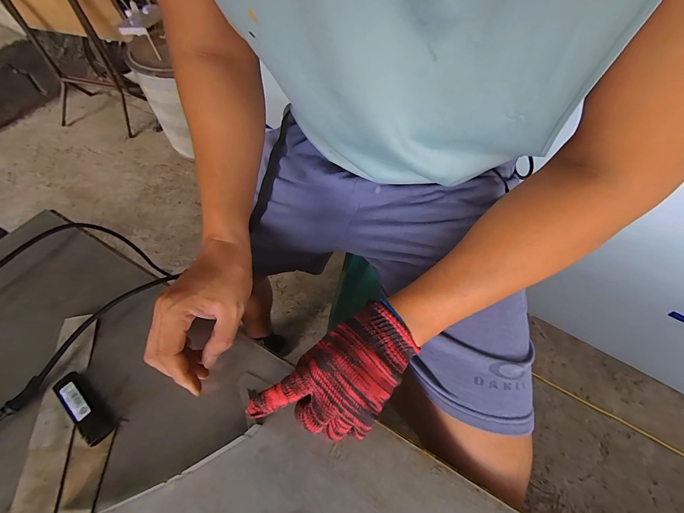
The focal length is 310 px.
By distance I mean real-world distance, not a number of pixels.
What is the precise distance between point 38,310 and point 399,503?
1.459ft

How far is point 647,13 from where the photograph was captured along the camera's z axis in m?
0.148

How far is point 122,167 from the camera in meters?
1.621

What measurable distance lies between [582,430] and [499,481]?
1016 mm

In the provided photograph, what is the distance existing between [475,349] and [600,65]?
26.2 centimetres

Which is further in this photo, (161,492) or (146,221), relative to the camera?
(146,221)

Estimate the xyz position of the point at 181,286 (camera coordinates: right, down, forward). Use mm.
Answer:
(-150, 28, 285)

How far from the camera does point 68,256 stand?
0.420 metres

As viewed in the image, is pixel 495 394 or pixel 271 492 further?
pixel 495 394

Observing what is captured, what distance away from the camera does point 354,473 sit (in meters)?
0.289

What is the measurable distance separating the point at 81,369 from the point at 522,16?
49.1 centimetres

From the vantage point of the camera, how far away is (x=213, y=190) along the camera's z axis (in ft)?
1.083

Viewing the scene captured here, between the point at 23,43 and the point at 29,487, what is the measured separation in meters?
2.691

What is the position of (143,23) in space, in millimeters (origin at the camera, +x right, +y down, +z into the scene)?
(-748, -880, 1153)

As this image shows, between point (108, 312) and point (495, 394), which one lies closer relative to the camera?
point (495, 394)

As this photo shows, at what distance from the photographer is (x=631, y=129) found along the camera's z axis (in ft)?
0.655

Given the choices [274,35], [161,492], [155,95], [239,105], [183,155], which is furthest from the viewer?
[183,155]

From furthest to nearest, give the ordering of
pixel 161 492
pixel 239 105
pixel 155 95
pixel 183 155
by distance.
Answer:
pixel 183 155 > pixel 155 95 > pixel 239 105 > pixel 161 492

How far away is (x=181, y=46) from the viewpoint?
0.311 metres

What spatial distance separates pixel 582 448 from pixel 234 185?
128.5cm

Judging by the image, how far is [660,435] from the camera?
40.22 inches

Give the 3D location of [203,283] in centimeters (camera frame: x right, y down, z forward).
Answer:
(-13.2, 2.6, 29.0)

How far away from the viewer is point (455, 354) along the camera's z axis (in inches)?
13.21
